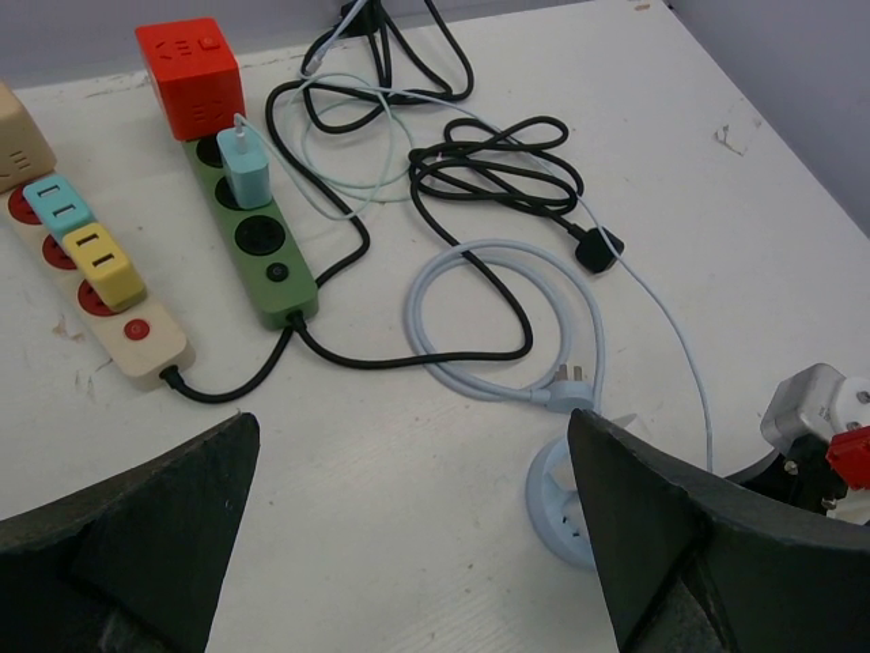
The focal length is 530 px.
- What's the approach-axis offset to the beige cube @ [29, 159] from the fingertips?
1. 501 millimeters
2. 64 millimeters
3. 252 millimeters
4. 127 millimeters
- 3
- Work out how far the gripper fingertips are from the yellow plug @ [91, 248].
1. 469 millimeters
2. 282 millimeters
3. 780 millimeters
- 2
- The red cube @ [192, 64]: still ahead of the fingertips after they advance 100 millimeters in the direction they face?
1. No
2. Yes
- 2
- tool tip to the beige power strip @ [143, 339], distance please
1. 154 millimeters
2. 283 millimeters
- 2
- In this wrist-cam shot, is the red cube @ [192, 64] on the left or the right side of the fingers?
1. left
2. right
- 1
